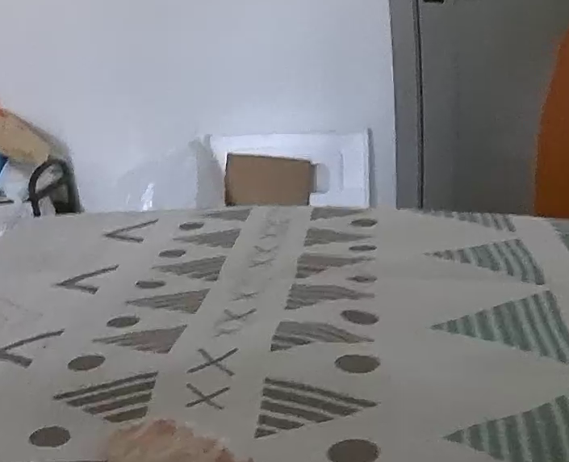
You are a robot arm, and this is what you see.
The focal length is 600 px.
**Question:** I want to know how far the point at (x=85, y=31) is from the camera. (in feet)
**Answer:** 5.7 feet

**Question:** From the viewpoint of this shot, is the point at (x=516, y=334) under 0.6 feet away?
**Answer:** no

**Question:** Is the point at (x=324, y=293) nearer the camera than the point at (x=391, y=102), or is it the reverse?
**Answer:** the point at (x=324, y=293)

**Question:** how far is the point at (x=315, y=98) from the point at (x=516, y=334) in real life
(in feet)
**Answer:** 4.7 feet

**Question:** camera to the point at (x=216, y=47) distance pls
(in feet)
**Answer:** 5.5 feet

